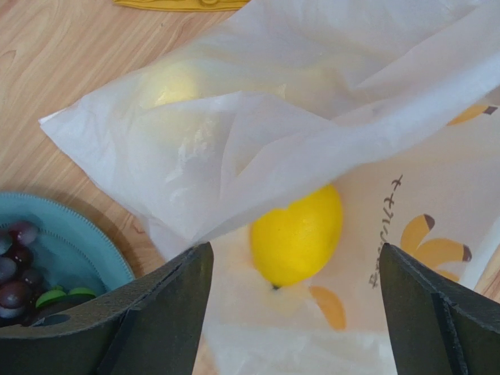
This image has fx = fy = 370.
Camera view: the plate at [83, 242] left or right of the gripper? left
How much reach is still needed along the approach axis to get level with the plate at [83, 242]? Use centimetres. 9.4 centimetres
